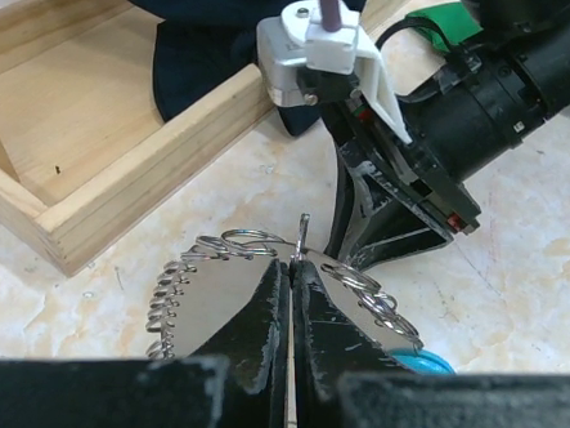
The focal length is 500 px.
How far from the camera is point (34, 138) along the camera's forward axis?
1.347 ft

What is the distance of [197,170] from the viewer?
400mm

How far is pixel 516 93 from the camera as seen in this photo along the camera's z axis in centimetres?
23.6

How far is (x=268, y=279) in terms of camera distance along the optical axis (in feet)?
0.428

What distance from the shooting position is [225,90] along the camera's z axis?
387 millimetres

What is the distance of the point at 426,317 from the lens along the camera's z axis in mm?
334

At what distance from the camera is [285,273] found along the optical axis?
0.136 meters

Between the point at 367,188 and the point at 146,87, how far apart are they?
286 millimetres

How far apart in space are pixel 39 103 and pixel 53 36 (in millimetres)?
89

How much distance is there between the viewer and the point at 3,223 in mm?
357

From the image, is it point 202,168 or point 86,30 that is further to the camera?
point 86,30

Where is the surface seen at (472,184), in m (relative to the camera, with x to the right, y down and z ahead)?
(0.155, -0.024, 0.412)

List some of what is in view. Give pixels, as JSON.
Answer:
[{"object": "keyring", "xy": [158, 308]}]

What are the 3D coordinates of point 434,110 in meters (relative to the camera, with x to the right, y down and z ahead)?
(0.075, -0.052, 0.249)

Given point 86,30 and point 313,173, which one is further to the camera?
point 86,30

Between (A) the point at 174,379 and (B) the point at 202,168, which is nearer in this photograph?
(A) the point at 174,379

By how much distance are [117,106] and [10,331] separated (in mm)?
213

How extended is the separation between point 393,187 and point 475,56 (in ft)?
0.246
